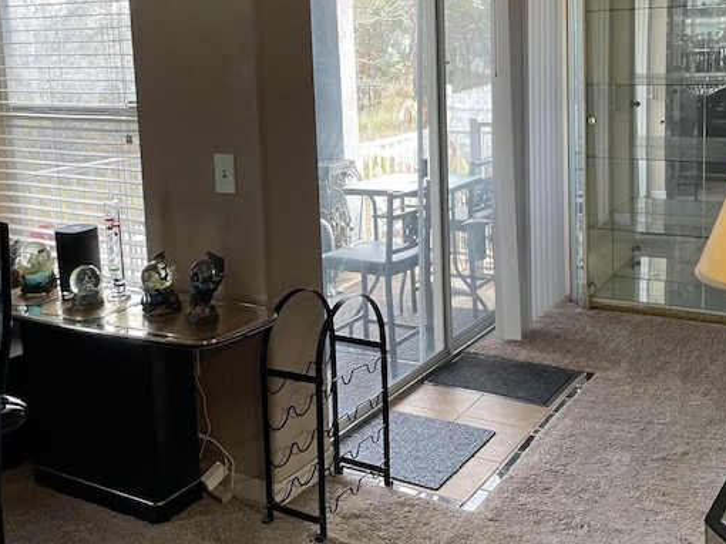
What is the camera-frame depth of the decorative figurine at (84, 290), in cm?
287.5
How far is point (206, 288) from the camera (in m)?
2.676
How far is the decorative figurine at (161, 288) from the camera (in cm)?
277.7
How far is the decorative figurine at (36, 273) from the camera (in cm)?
305.1
